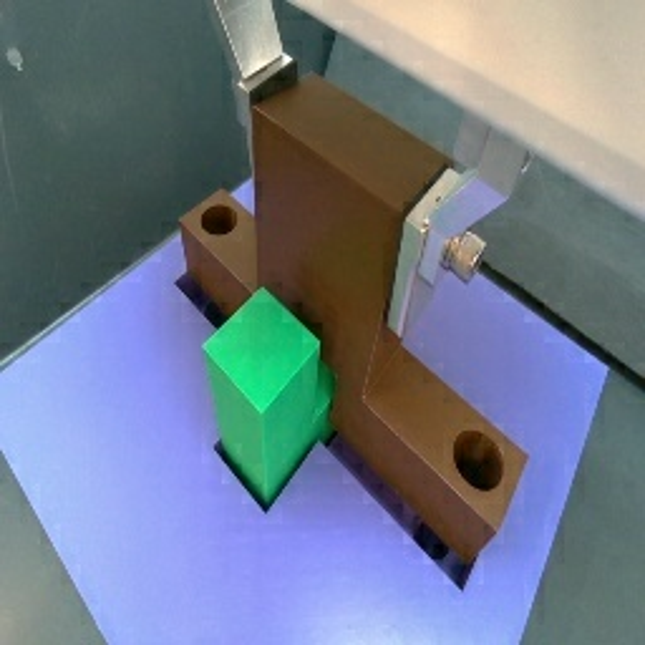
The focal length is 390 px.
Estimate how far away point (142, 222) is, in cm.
30.5
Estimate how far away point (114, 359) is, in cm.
19.6
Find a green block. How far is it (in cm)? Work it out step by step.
Location: (263, 364)
Edge pixels: (217, 406), (316, 387)
Size in the image = √((316 - 217)² + (406 - 387)²) = 101 px
True size ≈ 3.8 cm
Depth = focal length × true size / size in the image = 390 × 3.8 / 101 = 14.7 cm
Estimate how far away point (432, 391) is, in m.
0.17
